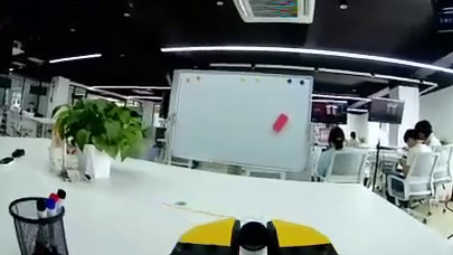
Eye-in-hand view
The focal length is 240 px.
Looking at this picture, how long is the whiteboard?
The object referred to as the whiteboard is roughly 0.92 m long.

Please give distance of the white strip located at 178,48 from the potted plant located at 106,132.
The actual distance between the white strip located at 178,48 and the potted plant located at 106,132 is close to 4.18 m.

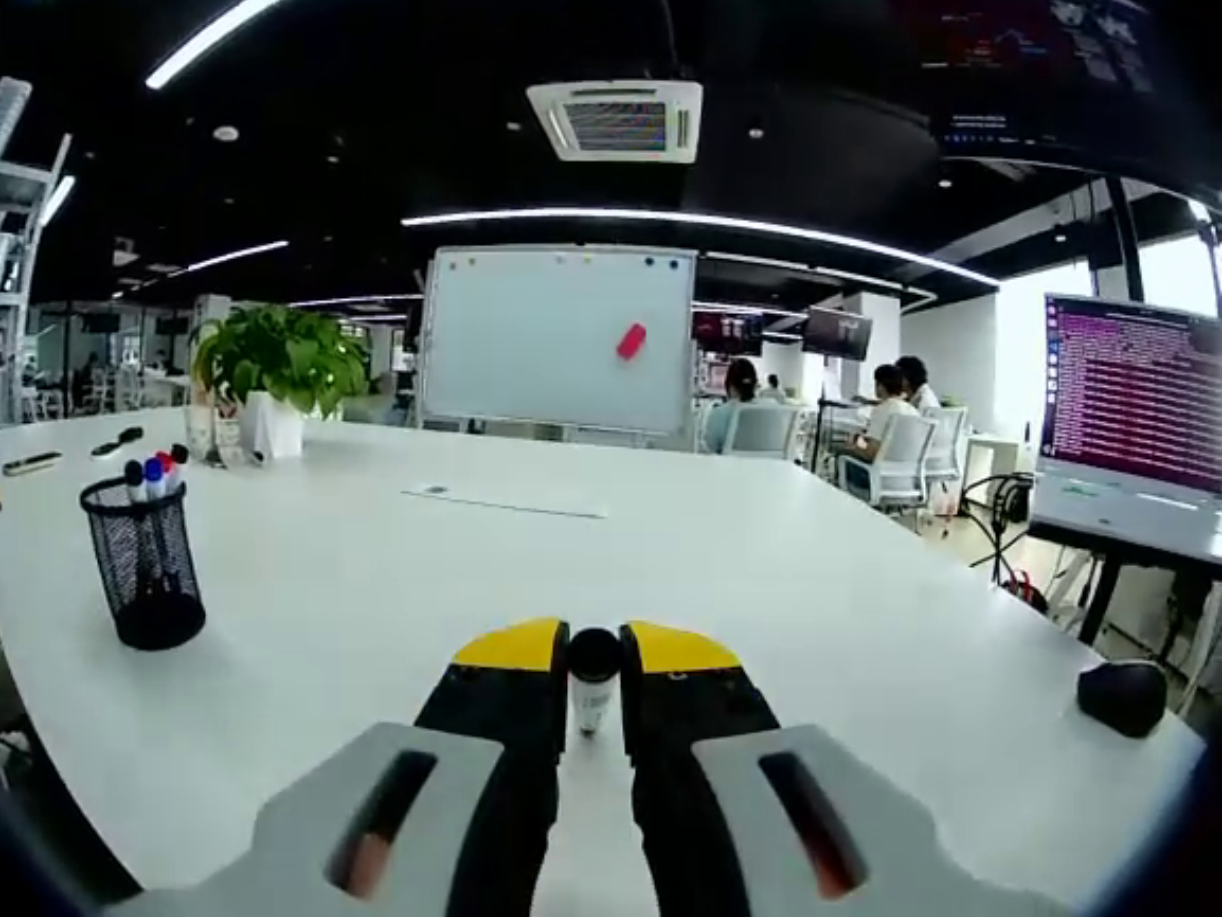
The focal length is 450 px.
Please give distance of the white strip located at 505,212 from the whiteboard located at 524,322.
The actual distance between the white strip located at 505,212 and the whiteboard located at 524,322 is close to 3.16 m.

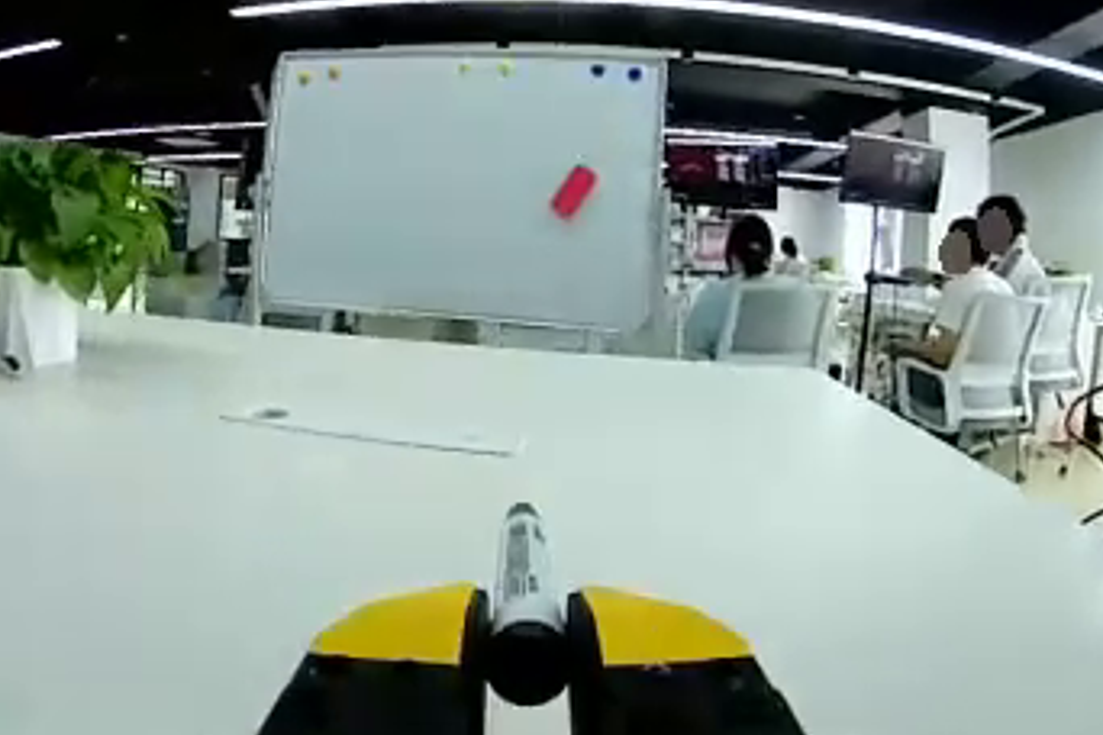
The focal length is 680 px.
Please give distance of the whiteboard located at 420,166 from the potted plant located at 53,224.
The actual distance between the whiteboard located at 420,166 and the potted plant located at 53,224 is close to 0.89 m.

